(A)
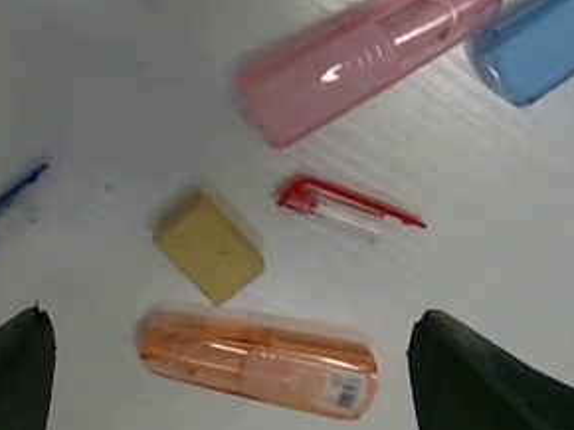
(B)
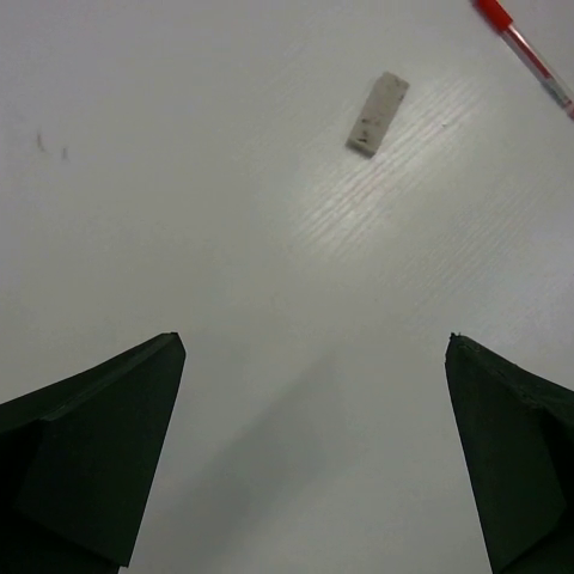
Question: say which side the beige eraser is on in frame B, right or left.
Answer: Right.

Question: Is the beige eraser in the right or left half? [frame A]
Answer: Left.

